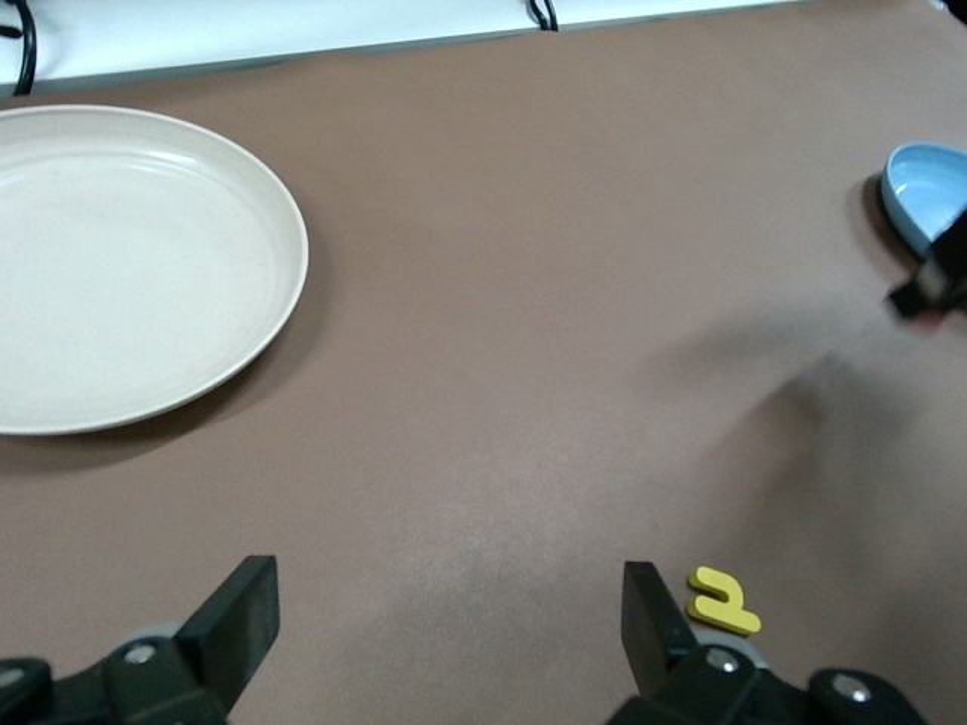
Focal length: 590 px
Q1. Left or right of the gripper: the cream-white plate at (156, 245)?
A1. Left

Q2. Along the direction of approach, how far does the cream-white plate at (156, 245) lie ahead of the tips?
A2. Roughly 15.1 cm

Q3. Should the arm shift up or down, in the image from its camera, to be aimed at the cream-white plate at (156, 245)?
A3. Up

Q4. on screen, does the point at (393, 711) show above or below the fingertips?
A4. Below

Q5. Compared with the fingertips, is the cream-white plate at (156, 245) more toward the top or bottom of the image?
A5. Top

